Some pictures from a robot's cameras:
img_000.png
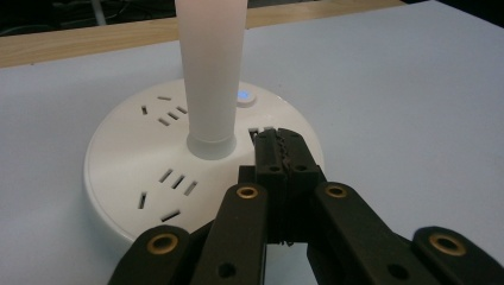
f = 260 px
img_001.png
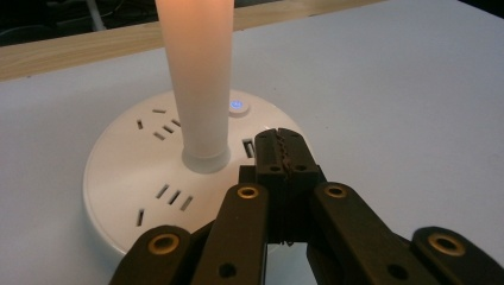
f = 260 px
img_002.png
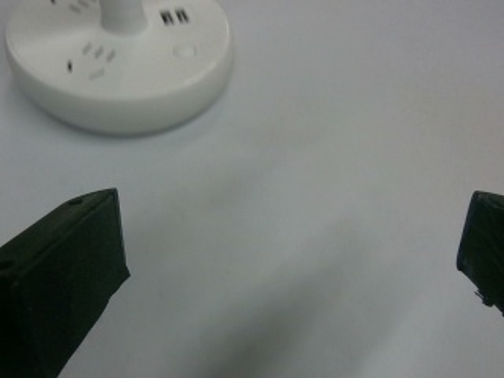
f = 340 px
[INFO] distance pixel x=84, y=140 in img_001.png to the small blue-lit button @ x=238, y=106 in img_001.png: 0.104m
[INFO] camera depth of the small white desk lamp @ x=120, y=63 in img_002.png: 0.170m
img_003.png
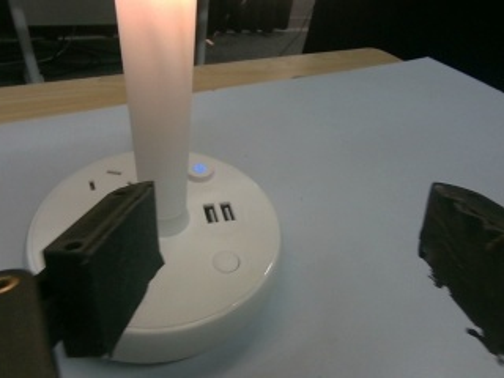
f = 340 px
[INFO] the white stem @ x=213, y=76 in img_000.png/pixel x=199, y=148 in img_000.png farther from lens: Pixel x=199, y=148 in img_000.png
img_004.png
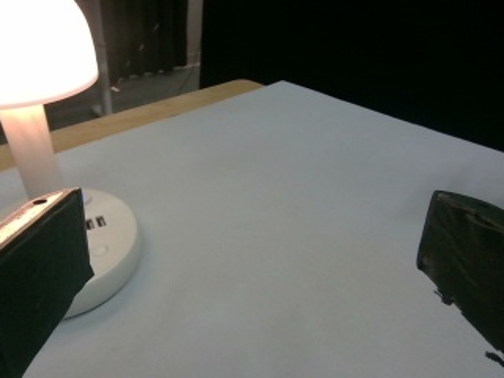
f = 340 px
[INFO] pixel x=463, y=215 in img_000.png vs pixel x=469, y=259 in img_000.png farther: Pixel x=463, y=215 in img_000.png
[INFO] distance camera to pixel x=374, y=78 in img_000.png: 0.247m
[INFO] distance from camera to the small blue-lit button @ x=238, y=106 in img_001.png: 0.156m
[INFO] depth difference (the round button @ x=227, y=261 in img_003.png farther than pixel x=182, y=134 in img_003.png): 0.025m
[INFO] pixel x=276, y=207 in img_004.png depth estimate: 0.344m
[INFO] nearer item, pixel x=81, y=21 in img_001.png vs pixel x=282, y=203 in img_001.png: Pixel x=282, y=203 in img_001.png
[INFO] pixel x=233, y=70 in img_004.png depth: 1.306m
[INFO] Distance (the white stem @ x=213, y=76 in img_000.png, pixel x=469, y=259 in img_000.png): 0.084m
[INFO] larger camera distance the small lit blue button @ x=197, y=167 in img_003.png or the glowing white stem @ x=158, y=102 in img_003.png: The small lit blue button
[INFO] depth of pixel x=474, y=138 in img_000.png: 0.204m
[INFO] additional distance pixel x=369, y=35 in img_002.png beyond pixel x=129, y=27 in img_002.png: 0.084m
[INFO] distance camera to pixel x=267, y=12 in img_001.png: 0.359m
